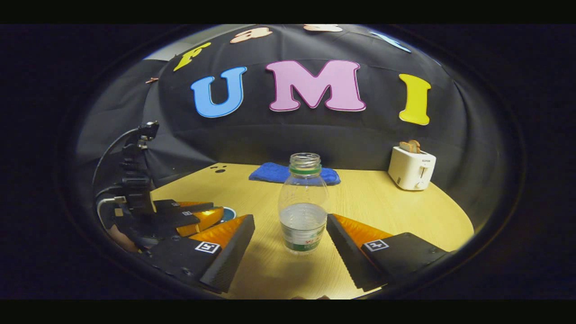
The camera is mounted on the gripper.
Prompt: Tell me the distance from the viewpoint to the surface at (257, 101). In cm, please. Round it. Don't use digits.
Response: forty-seven centimetres

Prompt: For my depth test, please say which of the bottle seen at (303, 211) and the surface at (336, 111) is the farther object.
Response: the surface at (336, 111)

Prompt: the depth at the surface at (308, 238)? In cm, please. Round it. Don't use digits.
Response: sixteen centimetres

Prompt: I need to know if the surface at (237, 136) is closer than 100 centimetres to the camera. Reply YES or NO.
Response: YES

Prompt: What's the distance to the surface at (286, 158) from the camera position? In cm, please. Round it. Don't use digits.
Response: sixty-two centimetres

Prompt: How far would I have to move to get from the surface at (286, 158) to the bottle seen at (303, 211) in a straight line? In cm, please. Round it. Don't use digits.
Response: forty-nine centimetres

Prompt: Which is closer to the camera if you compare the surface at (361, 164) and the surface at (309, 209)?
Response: the surface at (309, 209)

